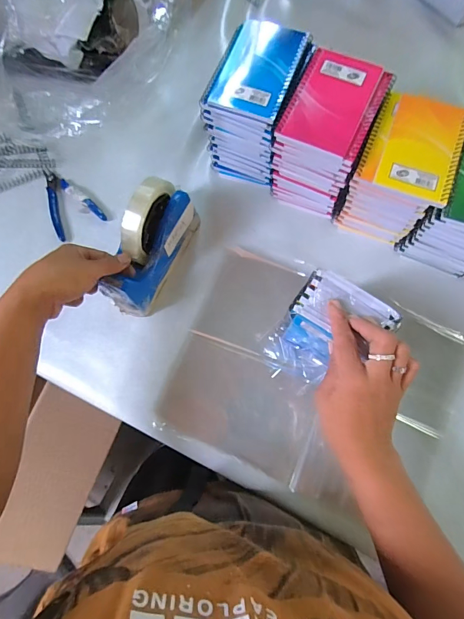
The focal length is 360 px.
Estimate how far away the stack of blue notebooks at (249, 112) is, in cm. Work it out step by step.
Edge pixels: (273, 22), (225, 175)
Actual span across the view ≈ 21.4 cm
Span in pixels = sqrt((273 - 225)^2 + (175 - 22)^2) = 160 px
Distance = focal length * actual span / span in pixels = 360 * 21.4 / 160 = 48.1 cm
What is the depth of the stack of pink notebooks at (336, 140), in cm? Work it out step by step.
Edge pixels: (355, 58), (290, 205)
Actual span across the view ≈ 20.8 cm
Span in pixels = sqrt((355 - 290)^2 + (205 - 58)^2) = 161 px
Distance = focal length * actual span / span in pixels = 360 * 20.8 / 161 = 46.5 cm
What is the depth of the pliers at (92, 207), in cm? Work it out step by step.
Edge pixels: (44, 172), (107, 220)
Actual span across the view ≈ 11.4 cm
Span in pixels = sqrt((107 - 44)^2 + (220 - 172)^2) = 79 px
Distance = focal length * actual span / span in pixels = 360 * 11.4 / 79 = 51.9 cm
